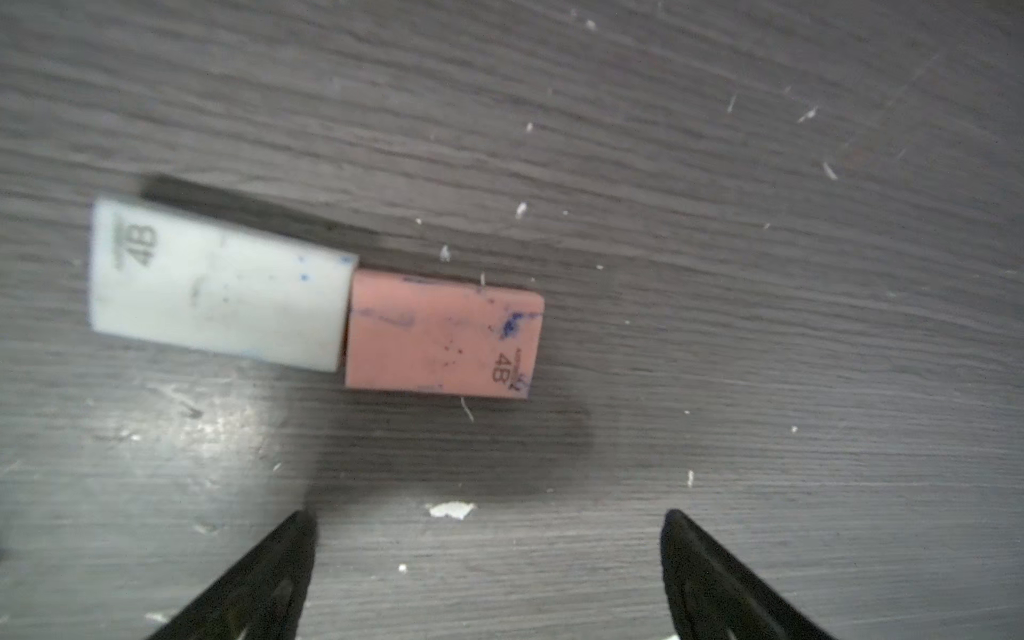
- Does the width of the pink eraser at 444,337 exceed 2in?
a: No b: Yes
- a
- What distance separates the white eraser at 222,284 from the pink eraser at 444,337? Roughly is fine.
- 2in
